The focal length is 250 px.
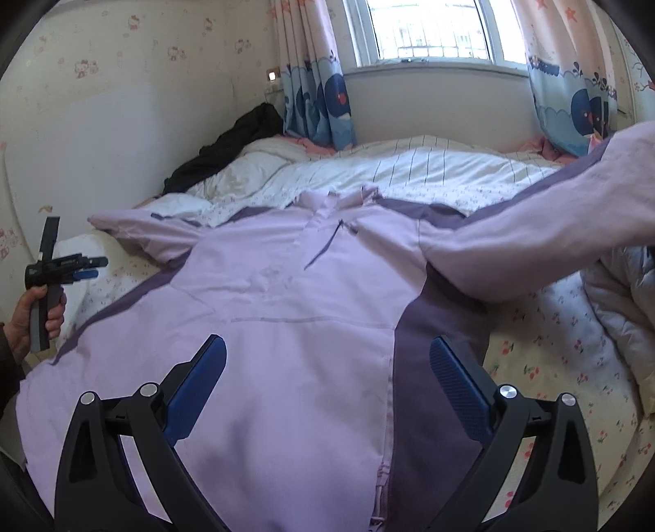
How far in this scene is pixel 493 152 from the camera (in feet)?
2.662

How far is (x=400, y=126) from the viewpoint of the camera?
3.166 ft

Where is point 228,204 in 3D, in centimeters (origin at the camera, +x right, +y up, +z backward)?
(-32.4, 20.2, -78.7)

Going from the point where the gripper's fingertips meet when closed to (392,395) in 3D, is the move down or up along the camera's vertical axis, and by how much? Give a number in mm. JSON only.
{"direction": "down", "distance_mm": 51}

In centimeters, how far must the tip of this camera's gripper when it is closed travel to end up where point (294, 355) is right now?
8.4

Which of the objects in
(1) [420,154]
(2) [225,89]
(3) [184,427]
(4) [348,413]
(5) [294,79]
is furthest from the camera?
(2) [225,89]

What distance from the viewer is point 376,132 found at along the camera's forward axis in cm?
101.4

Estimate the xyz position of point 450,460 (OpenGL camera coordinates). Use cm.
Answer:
(7.3, -11.4, -10.2)

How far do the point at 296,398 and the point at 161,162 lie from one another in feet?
3.725

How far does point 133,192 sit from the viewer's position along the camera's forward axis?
0.779m

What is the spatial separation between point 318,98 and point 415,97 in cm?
42.2

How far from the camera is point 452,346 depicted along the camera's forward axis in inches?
3.61

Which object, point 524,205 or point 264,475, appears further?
point 524,205

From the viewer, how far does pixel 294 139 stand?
40.85 inches

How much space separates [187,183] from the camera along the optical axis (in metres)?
0.852

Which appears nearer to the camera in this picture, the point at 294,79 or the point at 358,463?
the point at 358,463

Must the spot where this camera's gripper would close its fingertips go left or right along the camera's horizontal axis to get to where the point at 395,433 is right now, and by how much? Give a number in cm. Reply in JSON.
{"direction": "right", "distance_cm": 4.2}

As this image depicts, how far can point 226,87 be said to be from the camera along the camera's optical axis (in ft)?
3.588

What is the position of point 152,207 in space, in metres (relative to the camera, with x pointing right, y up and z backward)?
(-0.574, 0.191, -0.683)

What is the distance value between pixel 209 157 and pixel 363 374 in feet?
3.374

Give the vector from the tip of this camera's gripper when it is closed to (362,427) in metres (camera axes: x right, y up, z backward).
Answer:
(0.022, -0.066, -0.006)

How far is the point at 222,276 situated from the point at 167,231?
9.29 inches

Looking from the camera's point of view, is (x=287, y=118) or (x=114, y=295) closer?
(x=114, y=295)

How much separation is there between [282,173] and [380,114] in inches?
20.55

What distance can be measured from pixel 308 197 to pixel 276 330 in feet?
1.229

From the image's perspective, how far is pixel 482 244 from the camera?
20.3cm

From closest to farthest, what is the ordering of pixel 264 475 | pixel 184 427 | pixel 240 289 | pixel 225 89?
pixel 184 427 → pixel 264 475 → pixel 240 289 → pixel 225 89
